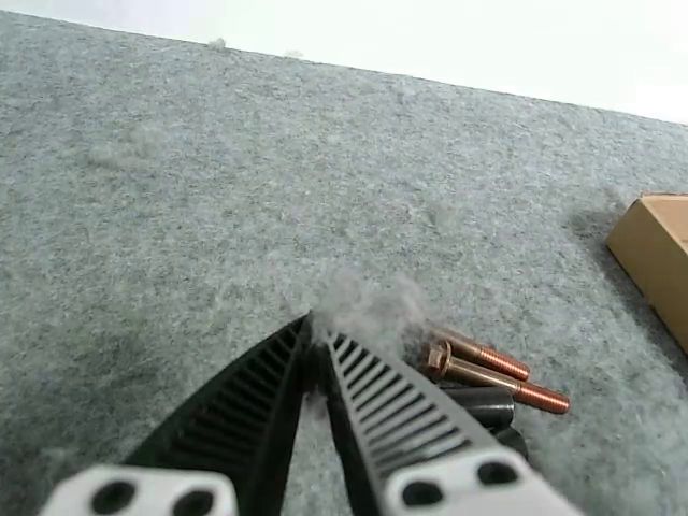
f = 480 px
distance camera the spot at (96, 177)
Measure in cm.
26.7 cm
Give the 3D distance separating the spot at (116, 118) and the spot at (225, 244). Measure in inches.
4.9 in
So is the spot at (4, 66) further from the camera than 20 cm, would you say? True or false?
true
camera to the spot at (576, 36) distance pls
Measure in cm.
42.1 cm
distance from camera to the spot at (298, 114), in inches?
13.9 in
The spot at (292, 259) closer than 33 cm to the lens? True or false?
true
